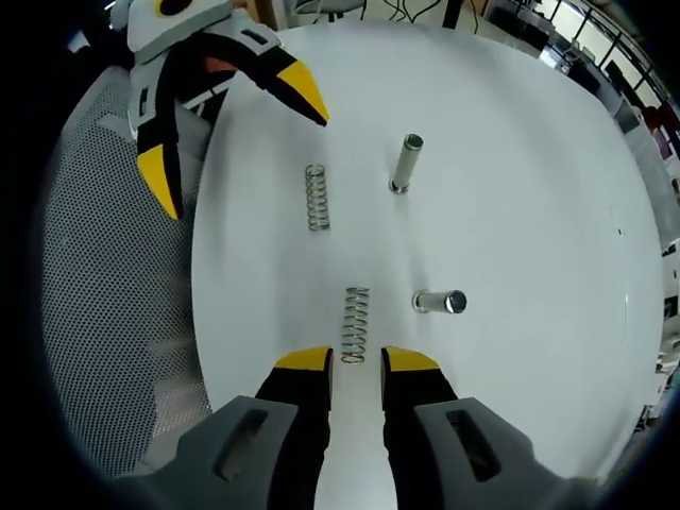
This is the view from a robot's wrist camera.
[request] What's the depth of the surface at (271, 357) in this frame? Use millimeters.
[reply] ~147 millimeters
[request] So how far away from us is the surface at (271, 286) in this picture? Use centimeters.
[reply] ~15.9 centimeters
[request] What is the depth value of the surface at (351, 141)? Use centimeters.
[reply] ~18.5 centimeters
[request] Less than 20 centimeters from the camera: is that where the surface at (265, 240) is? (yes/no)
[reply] Yes
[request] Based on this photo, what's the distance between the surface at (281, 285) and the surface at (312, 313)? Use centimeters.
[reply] ~3.1 centimeters
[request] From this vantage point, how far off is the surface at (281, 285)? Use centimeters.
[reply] ~15.9 centimeters
